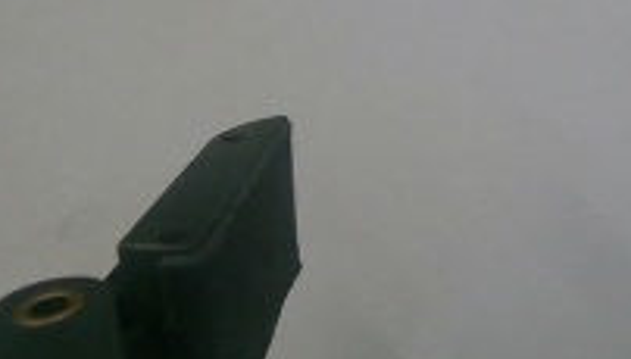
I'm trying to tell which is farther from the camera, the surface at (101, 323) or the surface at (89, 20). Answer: the surface at (89, 20)
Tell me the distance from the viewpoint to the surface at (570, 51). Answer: 21.2 cm
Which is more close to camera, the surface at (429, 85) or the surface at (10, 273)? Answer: the surface at (10, 273)
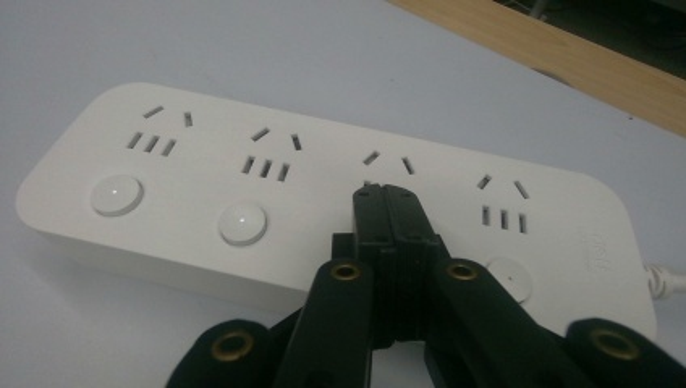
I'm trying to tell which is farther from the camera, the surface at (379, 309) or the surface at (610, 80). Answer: the surface at (610, 80)
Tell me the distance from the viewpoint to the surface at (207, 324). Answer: 12.3 cm
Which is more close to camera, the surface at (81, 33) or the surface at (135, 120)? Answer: the surface at (135, 120)
